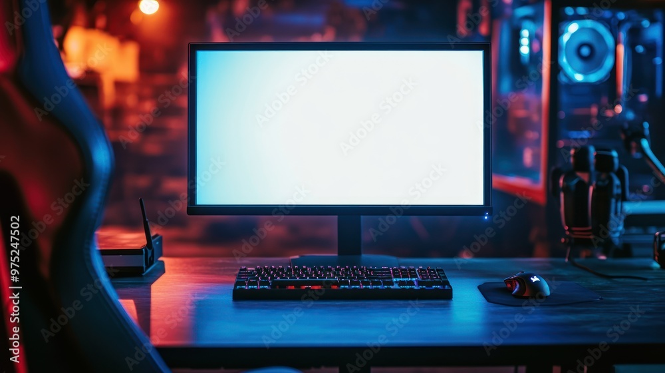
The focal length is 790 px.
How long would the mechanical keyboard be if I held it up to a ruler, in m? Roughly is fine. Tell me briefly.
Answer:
Looks like 0.3 m.
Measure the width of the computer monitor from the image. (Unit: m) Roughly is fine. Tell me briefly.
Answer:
I'd put it at 0.6 m.
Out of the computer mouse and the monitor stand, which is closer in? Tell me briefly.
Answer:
The closer one is the computer mouse.
